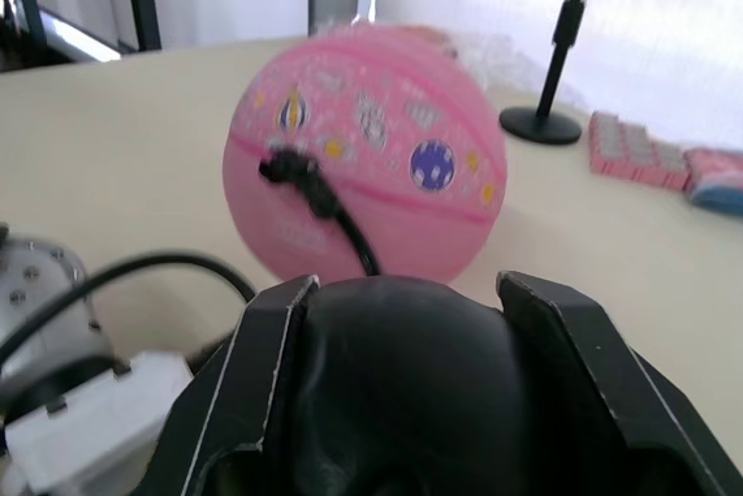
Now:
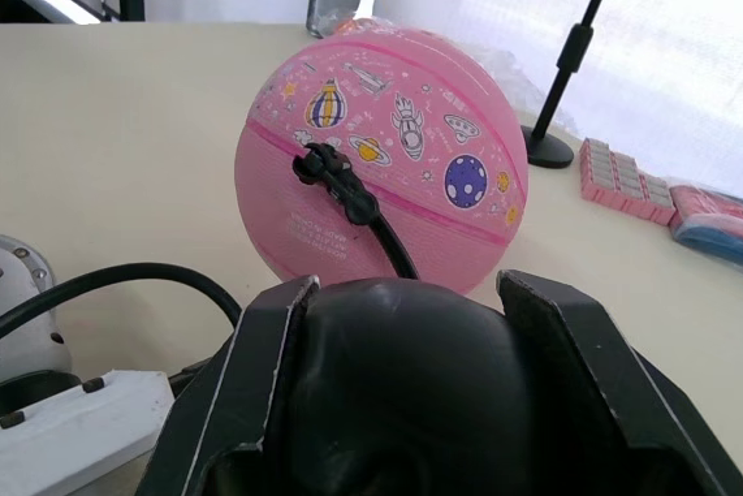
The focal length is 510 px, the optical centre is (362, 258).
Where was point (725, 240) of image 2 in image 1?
[742, 197]
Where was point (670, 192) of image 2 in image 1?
[684, 155]
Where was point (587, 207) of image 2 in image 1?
[598, 180]
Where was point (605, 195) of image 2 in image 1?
[615, 167]
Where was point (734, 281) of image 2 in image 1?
out of view
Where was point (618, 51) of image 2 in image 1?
[621, 20]
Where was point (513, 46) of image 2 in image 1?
[515, 29]
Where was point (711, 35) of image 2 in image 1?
out of view
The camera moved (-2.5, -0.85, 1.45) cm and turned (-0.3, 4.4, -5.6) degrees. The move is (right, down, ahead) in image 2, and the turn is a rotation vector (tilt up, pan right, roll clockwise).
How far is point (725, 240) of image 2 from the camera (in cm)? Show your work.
Same point in image 1: (742, 197)
Lens distortion: small
Corrected for the turn = (742, 197) rotated by (0.3, -4.4, 5.6) degrees = (688, 231)
Parallax in x = 688 - 725 = -37 px
Pixels from centre = 688 - 362 = 326 px
Depth = (focal length * move right - pixels from centre * move ahead) / parallax = (510 * (-2.5) - 326 * 1.45) / (-37) = (-1275 - 472.7) / (-37) = -1747.7 / (-37) = 47.2 cm
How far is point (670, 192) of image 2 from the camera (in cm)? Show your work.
Same point in image 1: (684, 155)
Lens distortion: small
Corrected for the turn = (684, 155) rotated by (0.3, -4.4, 5.6) degrees = (640, 186)
Parallax in x = 640 - 670 = -30 px
Pixels from centre = 640 - 362 = 278 px
Depth = (focal length * move right - pixels from centre * move ahead) / parallax = (510 * (-2.5) - 278 * 1.45) / (-30) = (-1275 - 403.1) / (-30) = -1678.1 / (-30) = 55.9 cm
